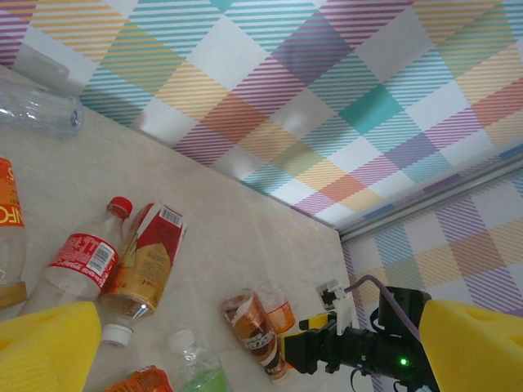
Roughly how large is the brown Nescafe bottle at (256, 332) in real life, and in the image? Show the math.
Actual span ≈ 15.4 cm
Endpoints: (235, 296), (283, 377)
Span in the image = √((283 − 235)² + (377 − 296)²) = 94 px
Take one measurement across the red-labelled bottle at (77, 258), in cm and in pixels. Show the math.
Actual span ≈ 5.9 cm
Endpoints: (60, 248), (108, 277)
Span in the image = √((108 − 60)² + (277 − 248)²) = 56 px
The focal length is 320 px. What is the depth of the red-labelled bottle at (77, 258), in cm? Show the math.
Distance = focal length × actual span / span in the image = 320 × 5.9 / 56 = 33.7 cm
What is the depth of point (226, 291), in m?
0.543
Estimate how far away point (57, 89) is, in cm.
48.3
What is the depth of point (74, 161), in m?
0.450
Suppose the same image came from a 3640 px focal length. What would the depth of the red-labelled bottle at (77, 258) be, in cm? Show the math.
Distance = focal length × actual span / span in the image = 3640 × 5.9 / 56 = 383.5 cm
